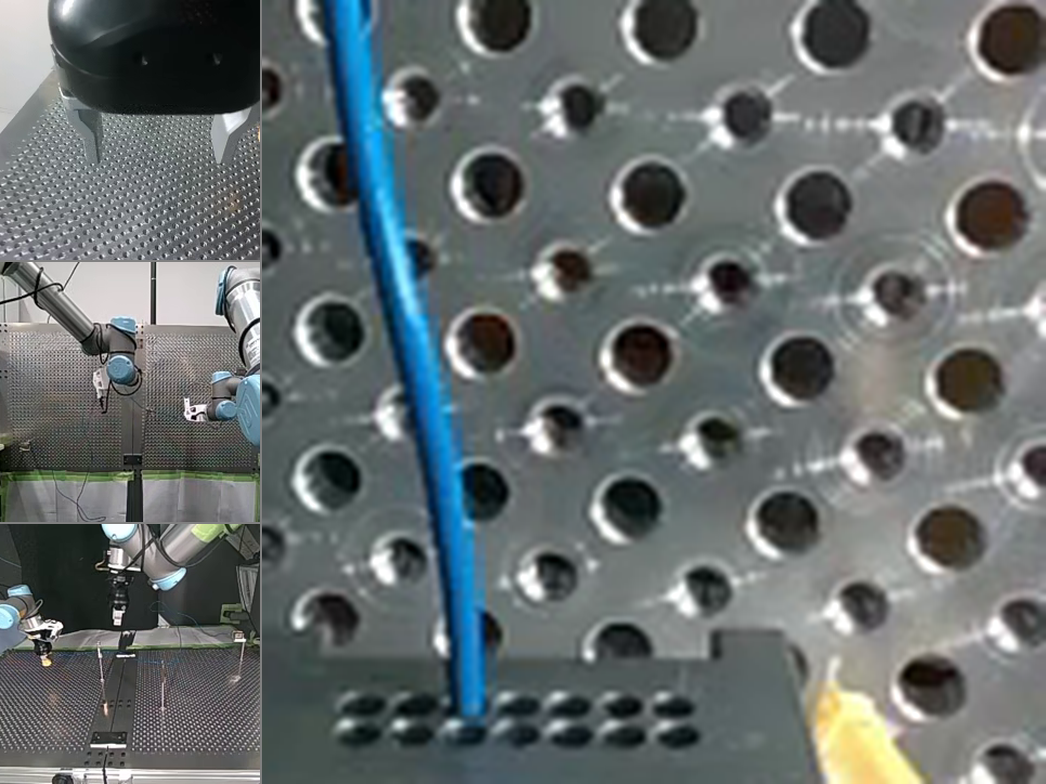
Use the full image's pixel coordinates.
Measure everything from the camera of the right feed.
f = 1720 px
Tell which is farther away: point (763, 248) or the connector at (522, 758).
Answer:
point (763, 248)
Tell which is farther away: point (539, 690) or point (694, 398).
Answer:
point (694, 398)
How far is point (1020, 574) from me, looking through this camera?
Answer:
roughly 221 millimetres
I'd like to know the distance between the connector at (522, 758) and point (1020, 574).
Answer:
roughly 118 millimetres
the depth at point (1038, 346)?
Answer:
roughly 214 millimetres
